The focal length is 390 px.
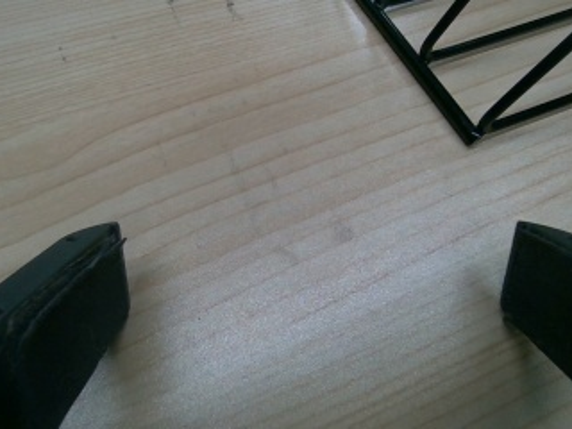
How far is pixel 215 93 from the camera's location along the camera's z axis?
0.127 meters

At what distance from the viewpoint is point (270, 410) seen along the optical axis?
8.7 cm

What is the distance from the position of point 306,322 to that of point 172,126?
73mm

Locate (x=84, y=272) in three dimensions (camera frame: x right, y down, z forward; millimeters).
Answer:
(-37, 11, 69)

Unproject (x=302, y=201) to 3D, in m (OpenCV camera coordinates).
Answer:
(0.005, -0.004, 0.110)

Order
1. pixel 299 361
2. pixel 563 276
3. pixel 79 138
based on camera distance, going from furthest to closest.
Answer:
pixel 79 138 > pixel 299 361 > pixel 563 276

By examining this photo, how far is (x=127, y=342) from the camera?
9.3cm

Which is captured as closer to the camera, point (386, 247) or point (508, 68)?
point (386, 247)

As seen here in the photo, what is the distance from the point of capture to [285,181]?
0.371ft

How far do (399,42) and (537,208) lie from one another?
0.231 feet

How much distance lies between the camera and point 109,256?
0.076 meters

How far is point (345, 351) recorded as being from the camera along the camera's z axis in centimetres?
9.2

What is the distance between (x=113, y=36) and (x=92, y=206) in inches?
2.73

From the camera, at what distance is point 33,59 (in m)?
0.132

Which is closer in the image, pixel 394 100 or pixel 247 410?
pixel 247 410

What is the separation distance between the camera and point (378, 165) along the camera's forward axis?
4.57 inches

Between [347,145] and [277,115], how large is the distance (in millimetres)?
24

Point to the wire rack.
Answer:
(510, 61)
